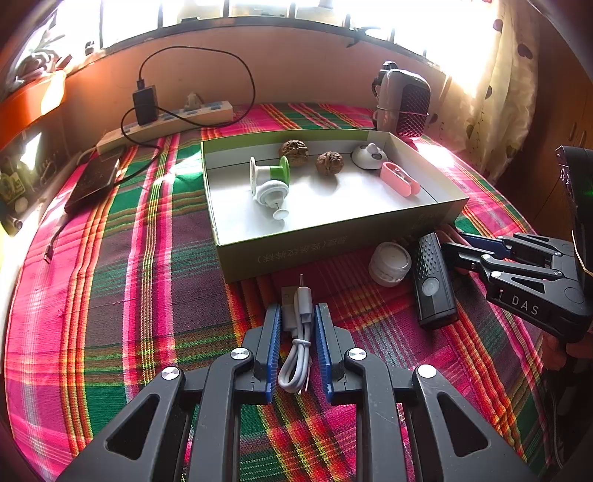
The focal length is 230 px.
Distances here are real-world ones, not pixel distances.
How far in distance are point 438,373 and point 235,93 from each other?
0.54 metres

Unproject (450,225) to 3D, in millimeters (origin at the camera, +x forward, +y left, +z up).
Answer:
(201, -164, 28)

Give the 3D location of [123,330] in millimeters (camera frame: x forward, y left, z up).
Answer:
(107, 109, -50)

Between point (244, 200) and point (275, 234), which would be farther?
point (244, 200)

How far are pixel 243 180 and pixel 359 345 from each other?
0.570 ft

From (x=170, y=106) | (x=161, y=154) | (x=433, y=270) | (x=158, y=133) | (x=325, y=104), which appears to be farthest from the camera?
(x=325, y=104)

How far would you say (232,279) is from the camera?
0.13 m

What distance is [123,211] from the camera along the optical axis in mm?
174

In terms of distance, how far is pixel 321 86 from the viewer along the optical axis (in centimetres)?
43.8

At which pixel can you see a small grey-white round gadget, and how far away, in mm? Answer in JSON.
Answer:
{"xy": [367, 158], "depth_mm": 238}

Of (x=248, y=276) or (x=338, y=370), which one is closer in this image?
(x=338, y=370)

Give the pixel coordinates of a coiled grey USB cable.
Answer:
(298, 334)

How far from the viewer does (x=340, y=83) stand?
1.453ft

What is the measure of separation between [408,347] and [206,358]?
11.9 centimetres

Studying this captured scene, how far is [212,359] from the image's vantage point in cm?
10.7

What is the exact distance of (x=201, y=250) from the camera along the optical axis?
153 mm

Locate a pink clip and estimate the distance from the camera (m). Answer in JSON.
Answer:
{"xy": [399, 180], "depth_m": 0.217}

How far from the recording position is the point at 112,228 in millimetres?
159

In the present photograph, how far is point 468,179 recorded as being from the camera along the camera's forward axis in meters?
0.30

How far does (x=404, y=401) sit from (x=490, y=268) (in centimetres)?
11.5
